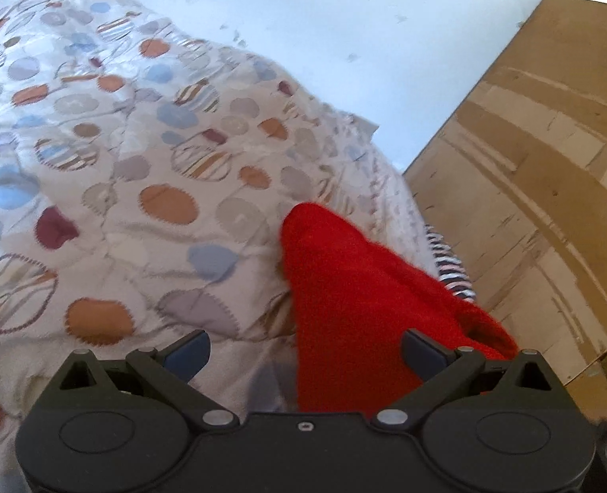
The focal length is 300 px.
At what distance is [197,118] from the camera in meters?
0.41

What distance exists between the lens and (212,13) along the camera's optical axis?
1.01m

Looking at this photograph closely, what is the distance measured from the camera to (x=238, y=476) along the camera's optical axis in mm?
40

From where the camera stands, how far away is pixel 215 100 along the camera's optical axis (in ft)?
1.53

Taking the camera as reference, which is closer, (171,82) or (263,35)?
(171,82)

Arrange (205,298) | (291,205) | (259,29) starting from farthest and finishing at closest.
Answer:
(259,29) → (291,205) → (205,298)

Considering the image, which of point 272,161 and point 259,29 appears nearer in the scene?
point 272,161

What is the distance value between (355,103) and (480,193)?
73.2cm

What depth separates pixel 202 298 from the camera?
224mm

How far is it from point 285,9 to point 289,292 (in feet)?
4.44

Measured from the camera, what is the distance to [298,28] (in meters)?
1.09

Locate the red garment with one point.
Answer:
(354,296)

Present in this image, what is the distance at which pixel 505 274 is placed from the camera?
786mm

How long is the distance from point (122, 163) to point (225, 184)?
128mm

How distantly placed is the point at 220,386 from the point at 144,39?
0.59 metres

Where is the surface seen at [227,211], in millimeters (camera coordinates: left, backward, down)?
(83, -316, -38)

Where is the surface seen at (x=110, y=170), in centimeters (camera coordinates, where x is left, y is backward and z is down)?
(20.3, -25.8, -8.3)

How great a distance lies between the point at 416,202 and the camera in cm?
135.4
